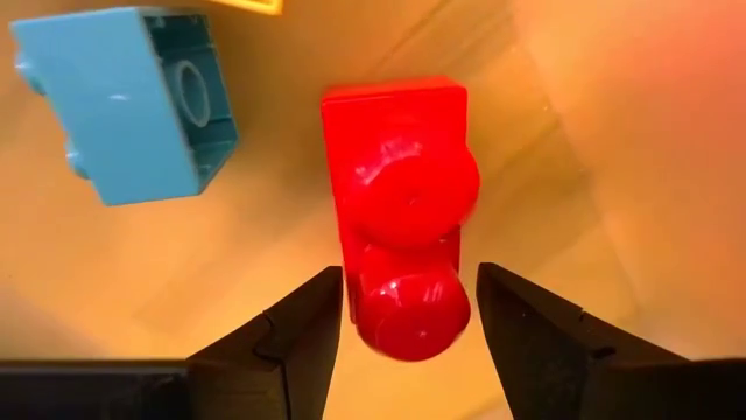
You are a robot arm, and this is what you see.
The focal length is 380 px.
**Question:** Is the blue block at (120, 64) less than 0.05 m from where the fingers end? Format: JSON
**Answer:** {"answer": false}

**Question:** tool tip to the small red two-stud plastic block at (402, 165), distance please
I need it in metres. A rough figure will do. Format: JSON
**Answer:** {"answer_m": 0.05}

